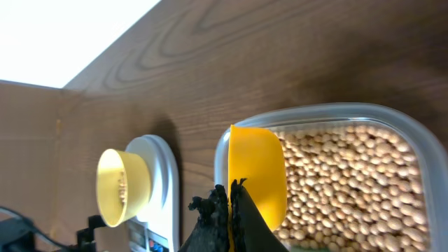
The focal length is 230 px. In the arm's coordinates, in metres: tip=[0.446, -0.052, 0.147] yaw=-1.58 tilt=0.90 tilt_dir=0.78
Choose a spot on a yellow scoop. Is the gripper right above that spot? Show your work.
Yellow scoop: at (255, 152)
Where the gripper would land: (319, 186)
Gap right in the picture ≈ 0.000 m
Gap up in the picture ≈ 0.024 m
Picture right, in the arm's axes = (cos(yaw), sin(yaw)) = (cos(-1.58), sin(-1.58)) = (-0.009, -1.000)
Picture up, in the arm's axes = (-sin(yaw), cos(yaw)) = (1.000, -0.009)
Move = gap right · picture right + gap up · picture up = 0.000 · (-0.009, -1.000) + 0.024 · (1.000, -0.009) = (0.024, 0.000) m
Goal = tip + move = (0.446, -0.052) + (0.024, 0.000) = (0.470, -0.052) m
Distance to move = √(0.024² + 0.000²) = 0.024 m
Lined up (within 0.02 m)? 0.024 ≥ 0.02, so no
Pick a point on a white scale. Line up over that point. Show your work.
White scale: at (157, 217)
Where the gripper would land: (319, 186)
Gap right in the picture ≈ -0.272 m
Gap up in the picture ≈ -0.074 m
Picture right, in the arm's axes = (cos(yaw), sin(yaw)) = (cos(-1.58), sin(-1.58)) = (-0.009, -1.000)
Picture up, in the arm's axes = (-sin(yaw), cos(yaw)) = (1.000, -0.009)
Move = gap right · picture right + gap up · picture up = -0.272 · (-0.009, -1.000) + (-0.074) · (1.000, -0.009) = (-0.072, 0.273) m
Goal = tip + move = (0.446, -0.052) + (-0.072, 0.273) = (0.374, 0.221) m
Distance to move = √((-0.072)² + 0.273²) = 0.282 m
Already lined up (within 0.02 m)? 0.282 ≥ 0.02, so no
